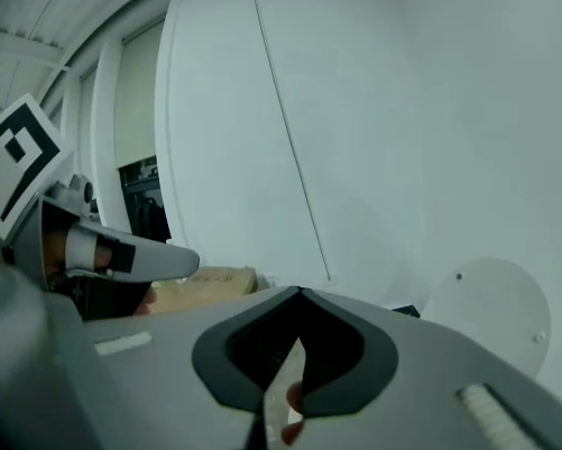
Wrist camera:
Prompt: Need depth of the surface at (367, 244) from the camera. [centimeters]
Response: 82.7 centimeters.

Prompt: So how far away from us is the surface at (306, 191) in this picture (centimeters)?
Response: 79.7 centimeters.

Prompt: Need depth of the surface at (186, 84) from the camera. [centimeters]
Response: 72.3 centimeters.

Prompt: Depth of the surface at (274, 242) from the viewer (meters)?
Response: 0.909 meters.

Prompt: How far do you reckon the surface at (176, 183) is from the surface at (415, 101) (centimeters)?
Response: 136.8 centimeters.

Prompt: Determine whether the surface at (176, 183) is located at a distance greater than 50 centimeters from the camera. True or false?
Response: True.

